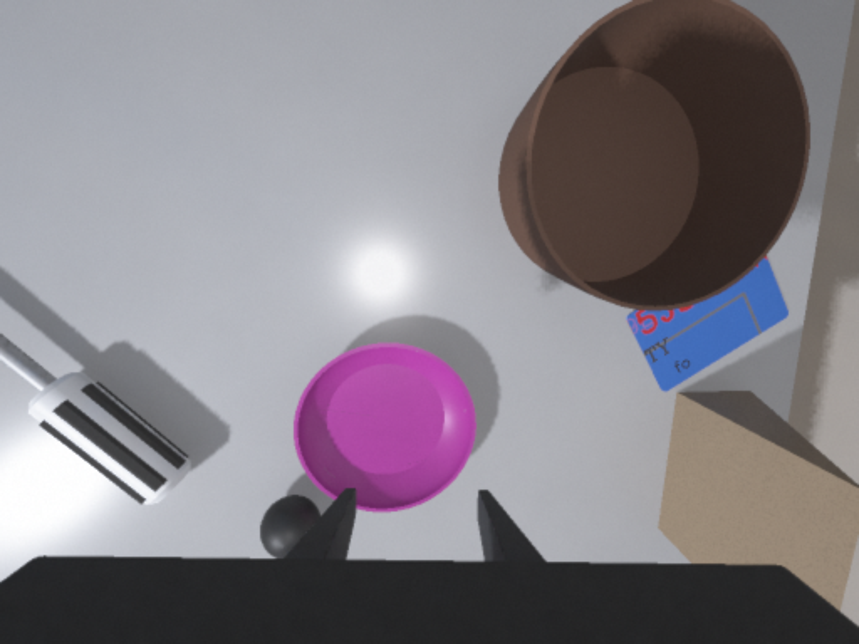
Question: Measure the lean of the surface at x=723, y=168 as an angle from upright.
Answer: 6 deg

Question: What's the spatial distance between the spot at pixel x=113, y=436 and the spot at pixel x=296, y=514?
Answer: 9.1 centimetres

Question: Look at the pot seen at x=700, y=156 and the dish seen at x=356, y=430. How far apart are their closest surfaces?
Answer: 6.6 centimetres

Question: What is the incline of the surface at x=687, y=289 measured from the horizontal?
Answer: 86 deg

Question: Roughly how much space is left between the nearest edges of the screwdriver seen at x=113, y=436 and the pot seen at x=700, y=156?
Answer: 19.5 centimetres

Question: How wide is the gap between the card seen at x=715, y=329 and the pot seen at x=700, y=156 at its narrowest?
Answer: 1.8 centimetres

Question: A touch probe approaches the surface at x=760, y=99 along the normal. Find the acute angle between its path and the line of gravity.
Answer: 86 deg

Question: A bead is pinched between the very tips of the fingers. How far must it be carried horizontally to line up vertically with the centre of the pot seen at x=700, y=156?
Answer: 15.5 centimetres

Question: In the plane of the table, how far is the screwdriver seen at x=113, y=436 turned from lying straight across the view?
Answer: 48 deg

